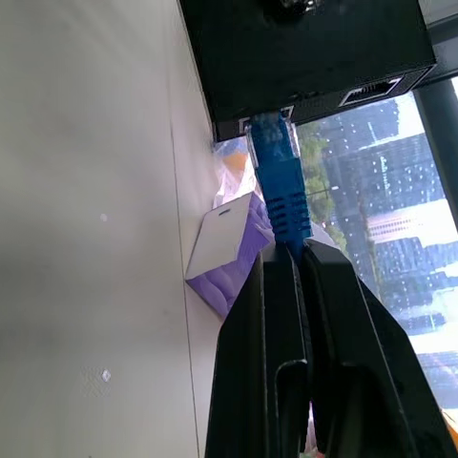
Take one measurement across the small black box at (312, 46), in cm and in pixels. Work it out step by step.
Actual size: about 5.0 cm
Edge pixels: (199, 70), (424, 23)
Size in pixels = sqrt((424 - 199)^2 + (70 - 23)^2) = 230 px
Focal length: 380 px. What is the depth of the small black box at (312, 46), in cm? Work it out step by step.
Distance = focal length * actual size / size in pixels = 380 * 5.0 / 230 = 8.3 cm
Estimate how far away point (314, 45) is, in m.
0.082
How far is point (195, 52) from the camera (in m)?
0.084
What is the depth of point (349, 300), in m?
0.066
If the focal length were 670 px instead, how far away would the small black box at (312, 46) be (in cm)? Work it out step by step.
Distance = focal length * actual size / size in pixels = 670 * 5.0 / 230 = 14.6 cm
